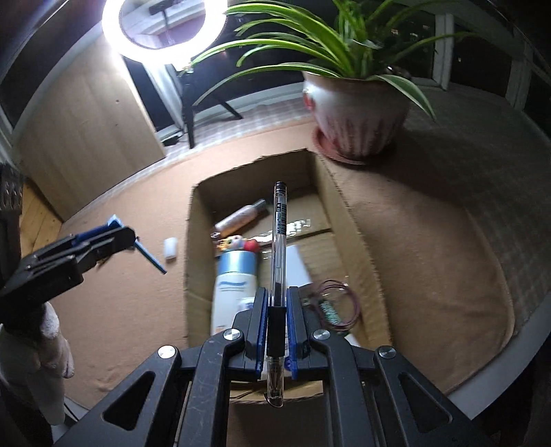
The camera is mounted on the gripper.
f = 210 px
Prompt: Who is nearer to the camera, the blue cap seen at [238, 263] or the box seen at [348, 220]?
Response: the box

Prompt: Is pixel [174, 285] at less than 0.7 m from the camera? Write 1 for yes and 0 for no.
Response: 1

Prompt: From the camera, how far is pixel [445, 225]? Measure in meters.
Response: around 0.225 m

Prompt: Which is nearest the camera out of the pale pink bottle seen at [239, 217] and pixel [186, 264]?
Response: pixel [186, 264]

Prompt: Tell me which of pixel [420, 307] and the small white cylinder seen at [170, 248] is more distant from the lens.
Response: the small white cylinder seen at [170, 248]

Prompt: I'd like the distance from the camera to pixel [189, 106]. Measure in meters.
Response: around 0.388 m

